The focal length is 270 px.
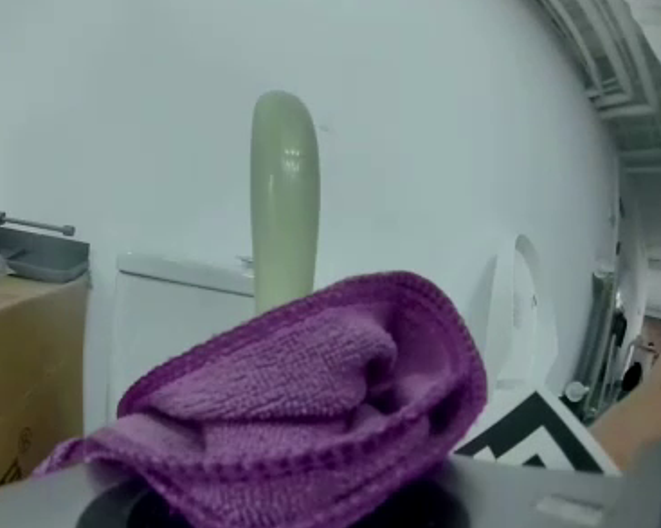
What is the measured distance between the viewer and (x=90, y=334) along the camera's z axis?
0.374 meters

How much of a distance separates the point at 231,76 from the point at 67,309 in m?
0.535

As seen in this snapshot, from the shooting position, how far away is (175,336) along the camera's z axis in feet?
0.872

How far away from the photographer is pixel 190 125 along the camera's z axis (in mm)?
450

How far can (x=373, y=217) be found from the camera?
2.157ft

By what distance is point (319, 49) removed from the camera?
1.865ft

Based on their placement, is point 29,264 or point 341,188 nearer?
point 29,264

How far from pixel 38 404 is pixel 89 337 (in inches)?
7.79

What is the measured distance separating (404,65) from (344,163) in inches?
14.49

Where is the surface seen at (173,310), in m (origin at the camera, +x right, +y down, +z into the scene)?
(-0.171, 0.050, 0.262)

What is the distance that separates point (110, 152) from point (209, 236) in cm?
25.3

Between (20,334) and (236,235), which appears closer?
(20,334)

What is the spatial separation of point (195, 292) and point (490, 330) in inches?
35.20

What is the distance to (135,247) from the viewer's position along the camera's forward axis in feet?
1.359

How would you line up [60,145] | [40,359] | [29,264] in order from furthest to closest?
[60,145] > [29,264] > [40,359]

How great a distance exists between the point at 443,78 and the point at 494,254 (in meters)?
0.571

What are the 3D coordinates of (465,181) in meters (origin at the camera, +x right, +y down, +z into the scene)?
(0.407, -0.247, 0.807)

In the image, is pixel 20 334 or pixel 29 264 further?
pixel 29 264

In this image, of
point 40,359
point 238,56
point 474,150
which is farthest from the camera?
point 474,150

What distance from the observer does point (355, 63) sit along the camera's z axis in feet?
2.009

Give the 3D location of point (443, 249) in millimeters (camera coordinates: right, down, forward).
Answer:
(321, -43, 781)

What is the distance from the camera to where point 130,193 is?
40.5cm

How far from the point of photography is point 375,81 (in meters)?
0.639
